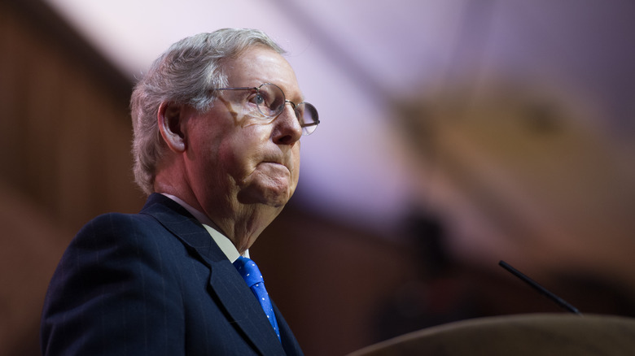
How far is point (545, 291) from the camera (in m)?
2.90
